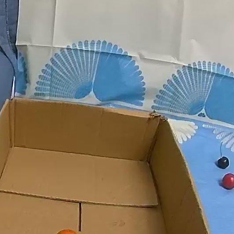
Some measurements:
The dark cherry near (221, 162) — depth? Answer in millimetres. 698 mm
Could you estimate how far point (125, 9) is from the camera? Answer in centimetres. 77.0 cm
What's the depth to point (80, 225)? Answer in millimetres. 456 mm
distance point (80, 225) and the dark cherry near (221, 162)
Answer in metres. 0.381 m
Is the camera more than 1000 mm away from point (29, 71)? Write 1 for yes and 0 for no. 0
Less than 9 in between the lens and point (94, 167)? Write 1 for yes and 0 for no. 0
